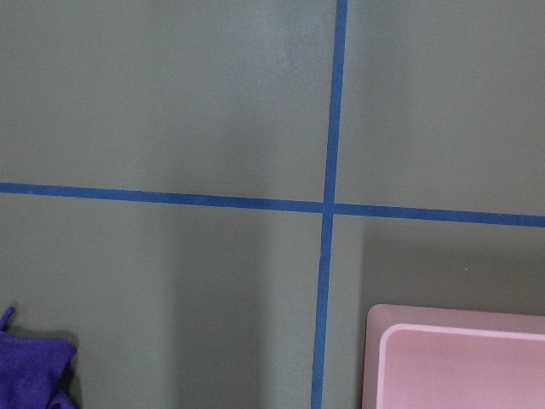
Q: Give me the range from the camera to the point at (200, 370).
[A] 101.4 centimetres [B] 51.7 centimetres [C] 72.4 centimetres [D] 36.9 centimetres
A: [D] 36.9 centimetres
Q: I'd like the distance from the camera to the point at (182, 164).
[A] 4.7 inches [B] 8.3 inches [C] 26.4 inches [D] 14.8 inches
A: [D] 14.8 inches
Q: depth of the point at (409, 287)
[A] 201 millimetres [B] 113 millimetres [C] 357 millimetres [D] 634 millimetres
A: [C] 357 millimetres
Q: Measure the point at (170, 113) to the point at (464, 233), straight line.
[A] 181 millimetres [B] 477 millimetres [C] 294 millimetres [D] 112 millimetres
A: [C] 294 millimetres
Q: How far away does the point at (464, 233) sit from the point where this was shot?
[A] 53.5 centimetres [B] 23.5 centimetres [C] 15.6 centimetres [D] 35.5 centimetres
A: [D] 35.5 centimetres
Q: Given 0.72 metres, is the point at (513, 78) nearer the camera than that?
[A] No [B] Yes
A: [B] Yes
